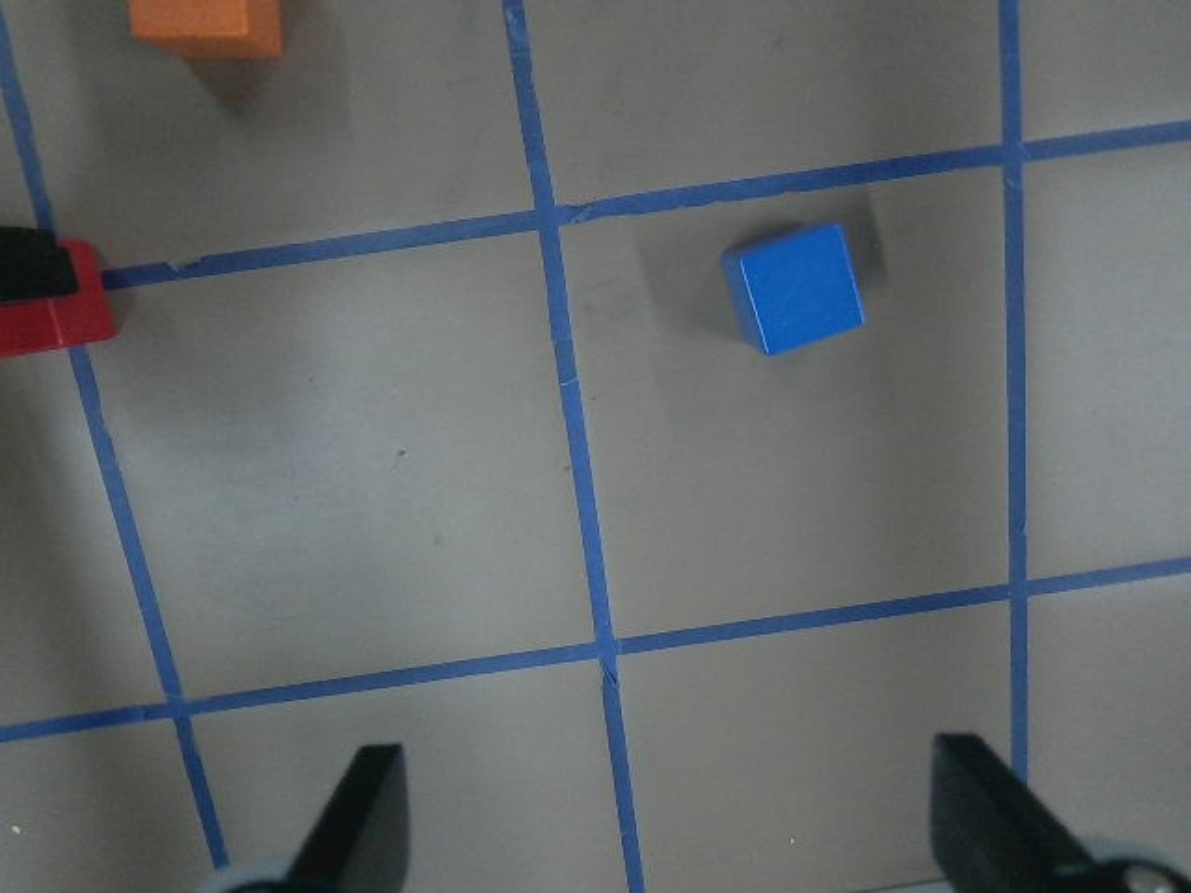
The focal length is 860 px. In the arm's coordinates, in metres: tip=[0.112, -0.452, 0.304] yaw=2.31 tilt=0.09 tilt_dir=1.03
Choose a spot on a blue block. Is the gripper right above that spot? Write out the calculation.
Blue block: at (795, 296)
Going straight down, the gripper lands at: (608, 452)
Gap right in the image ~ 0.087 m
Gap up in the image ~ 0.082 m
Image right, in the arm's axes = (cos(yaw), sin(yaw)) = (cos(2.31), sin(2.31)) = (-0.674, 0.739)
Image up, in the arm's axes = (-sin(yaw), cos(yaw)) = (-0.739, -0.674)
Move = gap right * image right + gap up * image up = 0.087 * (-0.674, 0.739) + 0.082 * (-0.739, -0.674) = (-0.119, 0.009) m
Goal = tip + move = (0.112, -0.452) + (-0.119, 0.009) = (-0.007, -0.443) m
Distance to move = sqrt((-0.119)**2 + 0.009**2) = 0.119 m
Lined up (within 0.02 m)? 0.119 >= 0.02, so no
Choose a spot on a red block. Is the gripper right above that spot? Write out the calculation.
Red block: at (47, 324)
Going straight down, the gripper lands at: (608, 452)
Gap right in the image ~ -0.254 m
Gap up in the image ~ 0.075 m
Image right, in the arm's axes = (cos(yaw), sin(yaw)) = (cos(2.31), sin(2.31)) = (-0.674, 0.739)
Image up, in the arm's axes = (-sin(yaw), cos(yaw)) = (-0.739, -0.674)
Move = gap right * image right + gap up * image up = -0.254 * (-0.674, 0.739) + 0.075 * (-0.739, -0.674) = (0.116, -0.238) m
Goal = tip + move = (0.112, -0.452) + (0.116, -0.238) = (0.228, -0.690) m
Distance to move = sqrt(0.116**2 + (-0.238)**2) = 0.265 m
Lined up (within 0.02 m)? 0.265 >= 0.02, so no
